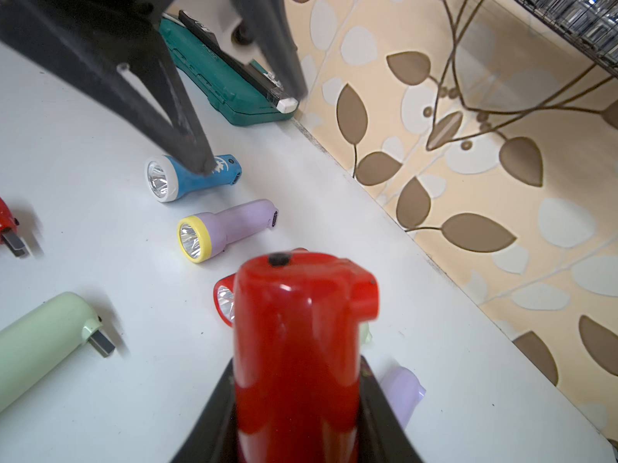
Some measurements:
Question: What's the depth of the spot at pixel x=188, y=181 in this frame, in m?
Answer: 0.294 meters

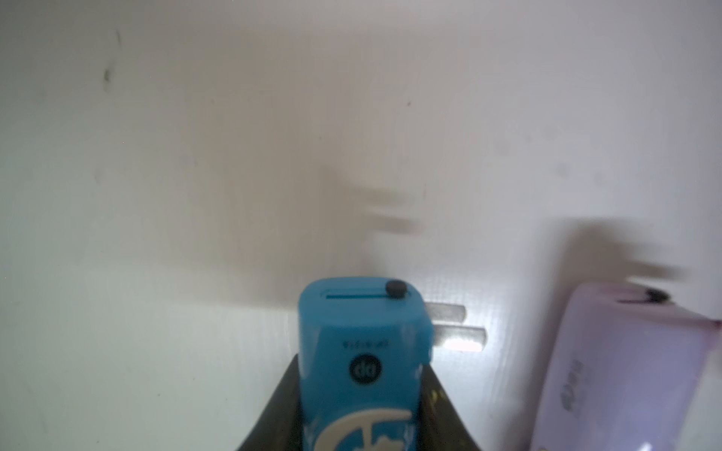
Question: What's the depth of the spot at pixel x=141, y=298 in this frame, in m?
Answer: 0.112 meters

